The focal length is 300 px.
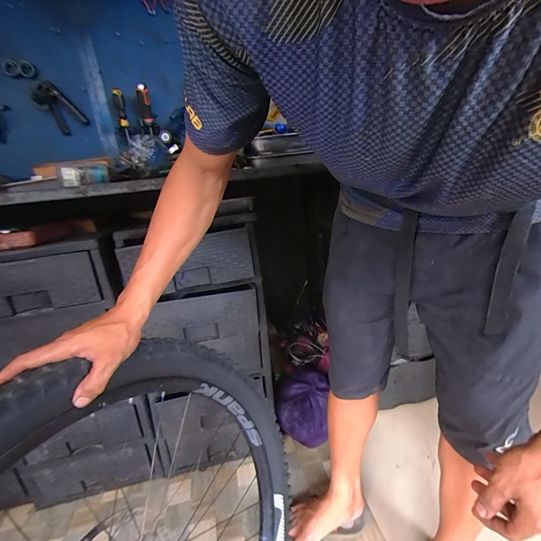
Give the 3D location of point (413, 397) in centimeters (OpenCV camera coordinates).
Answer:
(49.5, 44.0, 104.7)

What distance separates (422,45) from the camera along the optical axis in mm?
184

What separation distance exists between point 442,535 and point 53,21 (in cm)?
163.2

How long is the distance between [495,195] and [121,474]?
1.142m

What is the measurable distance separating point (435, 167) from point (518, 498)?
0.392 m

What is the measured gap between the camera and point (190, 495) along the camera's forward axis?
877 millimetres

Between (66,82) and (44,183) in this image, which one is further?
(66,82)

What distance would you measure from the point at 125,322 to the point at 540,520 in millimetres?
535

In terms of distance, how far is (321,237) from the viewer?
1.256m

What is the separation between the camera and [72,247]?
2.255 feet

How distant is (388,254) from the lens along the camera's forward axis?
51.2cm

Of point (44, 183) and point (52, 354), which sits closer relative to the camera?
point (52, 354)

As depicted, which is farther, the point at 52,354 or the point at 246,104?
the point at 52,354

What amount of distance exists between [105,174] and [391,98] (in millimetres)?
662

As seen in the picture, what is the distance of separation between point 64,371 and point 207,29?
14.66 inches

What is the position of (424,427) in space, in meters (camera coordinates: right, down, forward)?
(0.524, 0.534, 1.024)

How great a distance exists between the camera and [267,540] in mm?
602

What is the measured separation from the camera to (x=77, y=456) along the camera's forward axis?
872 mm

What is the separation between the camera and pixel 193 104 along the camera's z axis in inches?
12.80

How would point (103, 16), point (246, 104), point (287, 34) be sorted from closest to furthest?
point (287, 34) → point (246, 104) → point (103, 16)

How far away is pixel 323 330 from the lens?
1308 millimetres

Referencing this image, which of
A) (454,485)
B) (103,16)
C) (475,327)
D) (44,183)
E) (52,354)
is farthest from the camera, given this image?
(103,16)

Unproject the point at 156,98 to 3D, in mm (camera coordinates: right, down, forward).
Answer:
(-369, -556, 977)
